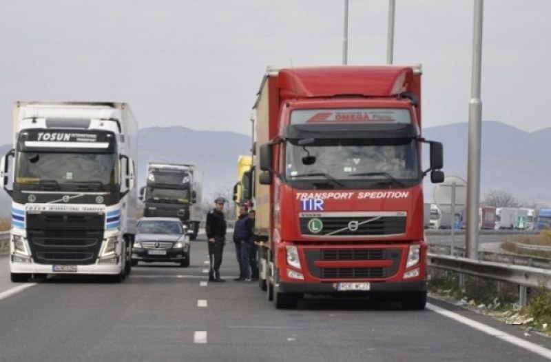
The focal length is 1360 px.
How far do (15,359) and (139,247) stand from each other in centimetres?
2500

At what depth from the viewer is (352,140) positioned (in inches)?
767

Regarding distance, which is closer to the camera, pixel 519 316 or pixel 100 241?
pixel 519 316

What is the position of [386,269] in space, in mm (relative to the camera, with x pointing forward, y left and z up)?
(19500, -1581, -1261)

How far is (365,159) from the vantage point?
19.5m

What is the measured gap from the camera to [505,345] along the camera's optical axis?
14.4m

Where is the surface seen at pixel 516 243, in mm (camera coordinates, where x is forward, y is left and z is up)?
(70750, -12526, -3252)

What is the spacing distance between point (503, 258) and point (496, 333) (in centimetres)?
2783

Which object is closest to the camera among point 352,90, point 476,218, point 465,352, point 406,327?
point 465,352

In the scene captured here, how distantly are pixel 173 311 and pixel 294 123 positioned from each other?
3.20 meters

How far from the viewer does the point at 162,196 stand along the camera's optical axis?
66.8 m

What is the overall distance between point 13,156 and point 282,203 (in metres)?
9.07

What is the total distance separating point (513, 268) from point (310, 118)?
3.62m

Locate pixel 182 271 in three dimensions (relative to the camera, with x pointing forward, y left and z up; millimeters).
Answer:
(35500, 2412, -2349)

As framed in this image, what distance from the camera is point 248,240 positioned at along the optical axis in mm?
30328

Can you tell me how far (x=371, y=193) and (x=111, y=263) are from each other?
918cm

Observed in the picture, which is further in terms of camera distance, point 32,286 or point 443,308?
point 32,286

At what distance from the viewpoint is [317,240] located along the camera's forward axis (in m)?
19.4

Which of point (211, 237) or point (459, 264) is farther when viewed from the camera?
point (211, 237)

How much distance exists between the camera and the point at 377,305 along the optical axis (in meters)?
21.1

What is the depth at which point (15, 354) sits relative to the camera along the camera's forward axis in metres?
13.3

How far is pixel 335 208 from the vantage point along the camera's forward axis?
1925 cm

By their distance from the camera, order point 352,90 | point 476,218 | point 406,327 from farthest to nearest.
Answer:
point 476,218 → point 352,90 → point 406,327
